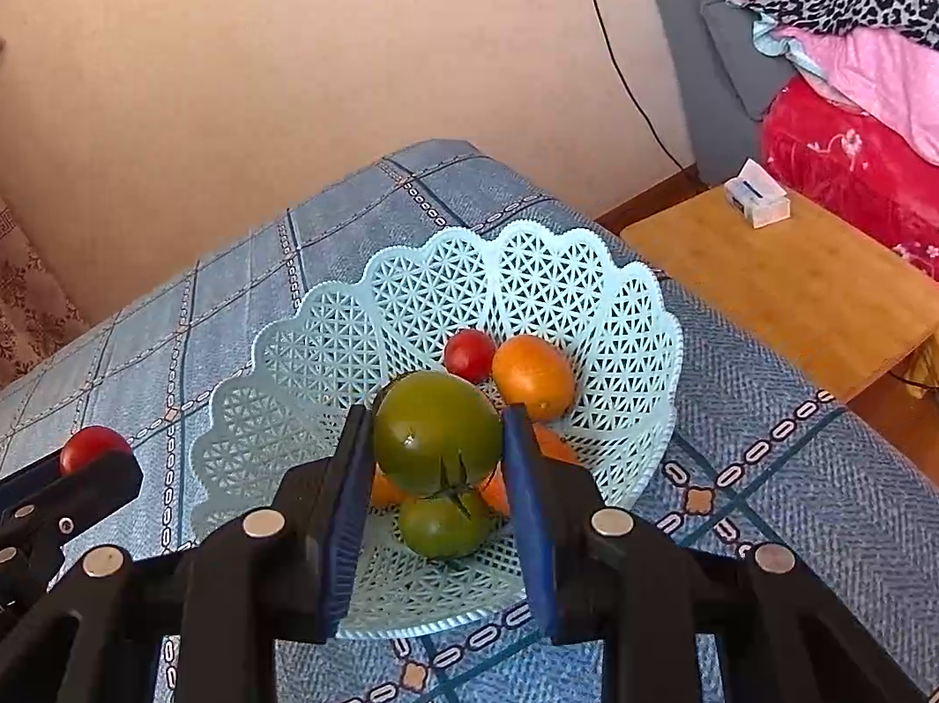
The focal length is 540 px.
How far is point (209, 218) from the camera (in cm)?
119.7
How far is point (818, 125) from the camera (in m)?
0.989
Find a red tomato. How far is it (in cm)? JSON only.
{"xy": [92, 441], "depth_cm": 15.5}
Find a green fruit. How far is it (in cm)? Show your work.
Position in the image: (435, 425)
Endpoints: (438, 372), (438, 492)
Apparent size = 492 - 372 = 120 px
Actual size ~ 2.7 cm
Depth = focal length * actual size / apparent size = 540 * 2.7 / 120 = 12.2 cm
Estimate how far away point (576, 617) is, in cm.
6.2
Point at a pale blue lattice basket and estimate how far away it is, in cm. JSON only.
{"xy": [557, 286], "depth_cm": 26.7}
